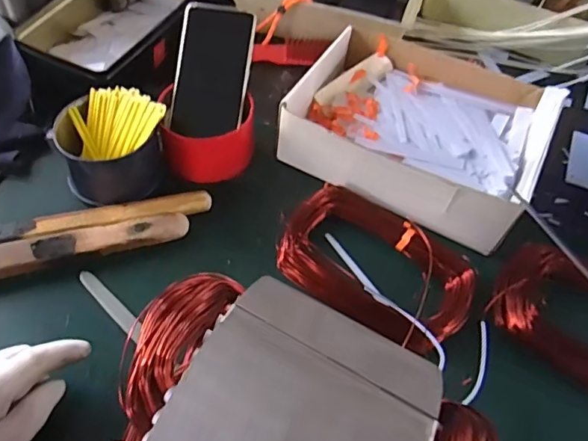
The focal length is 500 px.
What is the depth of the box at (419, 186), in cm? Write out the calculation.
Endpoints: (287, 93), (538, 179)
Physical size ~ 28.1 cm
Size in the image = sqrt((538 - 287)**2 + (179 - 93)**2) = 265 px
Distance from the camera = focal length * physical size / size in the image = 500 * 28.1 / 265 = 53.0 cm
